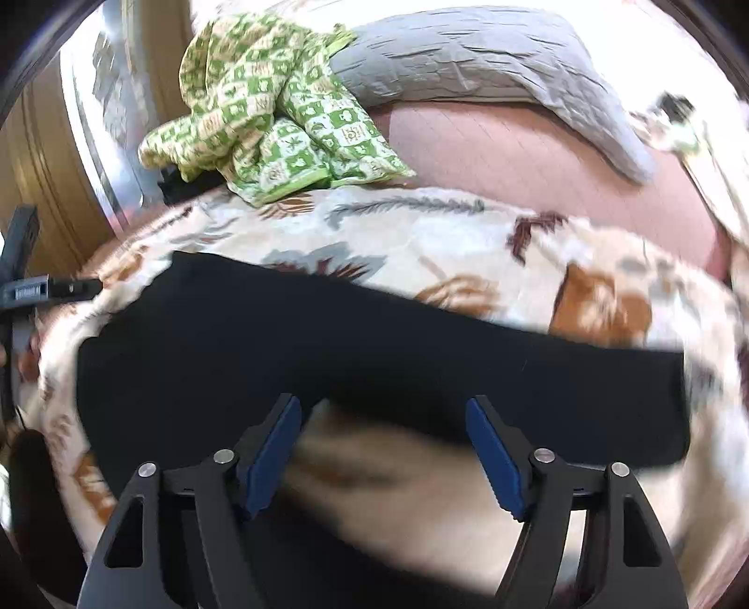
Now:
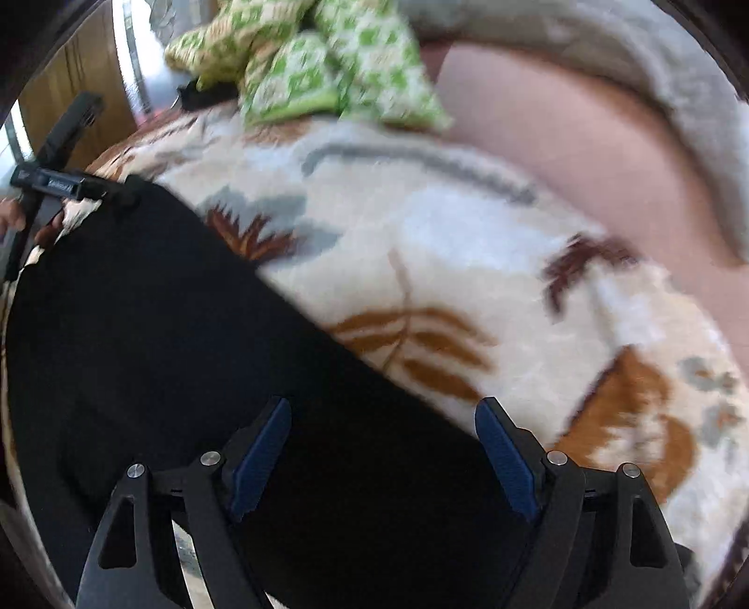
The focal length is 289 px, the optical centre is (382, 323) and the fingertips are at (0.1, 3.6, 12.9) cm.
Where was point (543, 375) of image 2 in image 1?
[528, 293]
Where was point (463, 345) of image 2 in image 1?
[480, 289]
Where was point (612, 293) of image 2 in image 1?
[551, 242]
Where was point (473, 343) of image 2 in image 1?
[484, 287]
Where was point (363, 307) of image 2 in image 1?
[422, 287]
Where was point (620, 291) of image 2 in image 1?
[557, 239]
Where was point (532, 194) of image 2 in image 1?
[481, 204]
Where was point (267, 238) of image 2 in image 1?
[335, 270]
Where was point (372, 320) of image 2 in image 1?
[430, 291]
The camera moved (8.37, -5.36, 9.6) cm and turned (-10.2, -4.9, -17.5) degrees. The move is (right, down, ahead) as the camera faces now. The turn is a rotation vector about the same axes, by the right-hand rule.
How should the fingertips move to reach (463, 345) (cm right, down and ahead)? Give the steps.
Match in image 1: (480, 289)
Lens distortion: small
Without the rotation = (480, 289) rotated by (10.2, 4.9, 17.5) degrees = (526, 271)
Disparity in y = 271 - 345 = -74 px
Pixels from centre = 271 - 323 = -52 px
Depth = (focal length × move down - pixels from centre × move ahead) / disparity = (289 × (-5.36) - (-52) × 9.6) / (-74) = (-1549.04 - (-499.2)) / (-74) = -1049.84 / (-74) = 14.2 cm
Right of the camera ≈ 4.1 cm
Down from the camera ≈ 1.2 cm
Offset = (right, down, depth) - fingertips = (4.1, 1.2, 14.2) - (0.1, 3.6, 12.9) = (4.0, -2.4, 1.3) cm
If I closed now, would that point be between the fingertips? no
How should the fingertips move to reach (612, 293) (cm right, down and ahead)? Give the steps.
Match in image 1: (551, 242)
Lens distortion: noticeable, but triangulation still works here
Without the rotation = (551, 242) rotated by (10.2, 4.9, 17.5) degrees = (623, 244)
Disparity in y = 244 - 293 = -49 px
Pixels from centre = 244 - 323 = -79 px
Depth = (focal length × move down - pixels from centre × move ahead) / disparity = (289 × (-5.36) - (-79) × 9.6) / (-49) = (-1549.04 - (-758.4)) / (-49) = -790.64 / (-49) = 16.1 cm
Right of the camera ≈ 16.9 cm
Down from the camera ≈ -2.2 cm
Offset = (right, down, depth) - fingertips = (16.9, -2.2, 16.1) - (0.1, 3.6, 12.9) = (16.8, -5.8, 3.2) cm
If I closed now, would that point be between the fingertips? no
